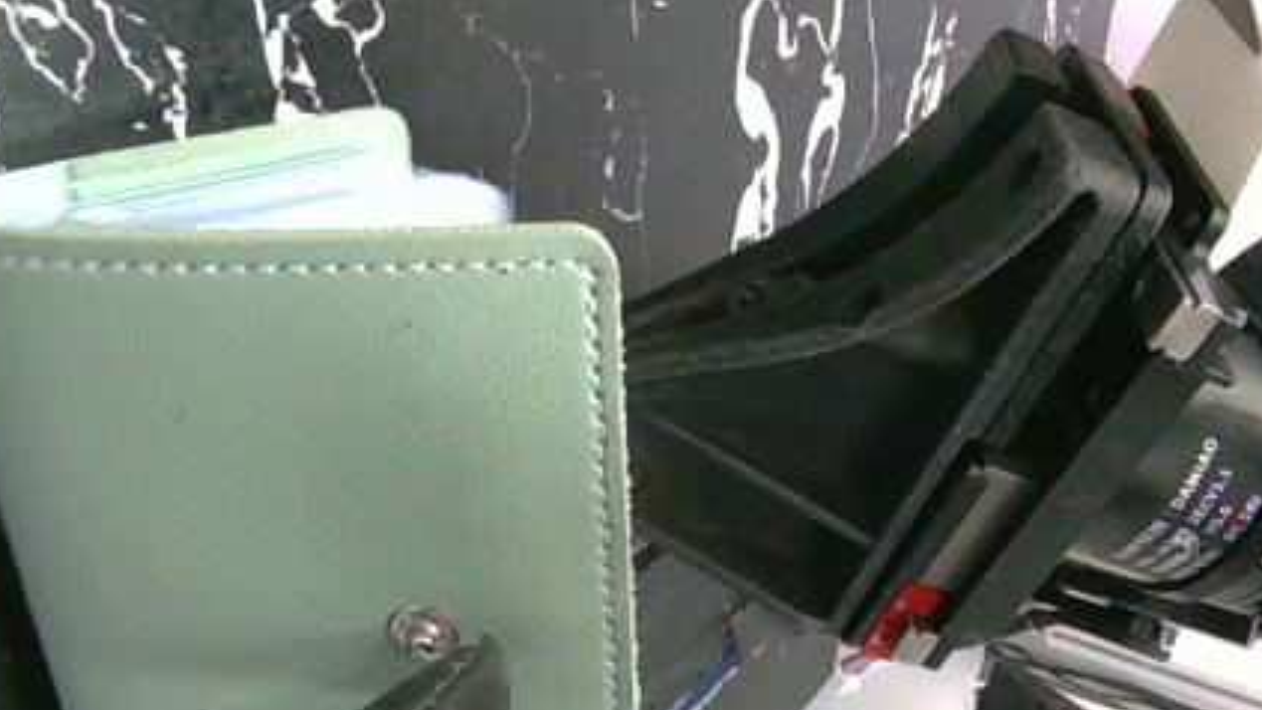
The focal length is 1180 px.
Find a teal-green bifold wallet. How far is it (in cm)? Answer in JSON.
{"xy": [287, 407], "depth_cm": 13.1}
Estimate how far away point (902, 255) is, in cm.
18.9
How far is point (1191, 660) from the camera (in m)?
0.777
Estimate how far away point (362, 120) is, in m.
0.174
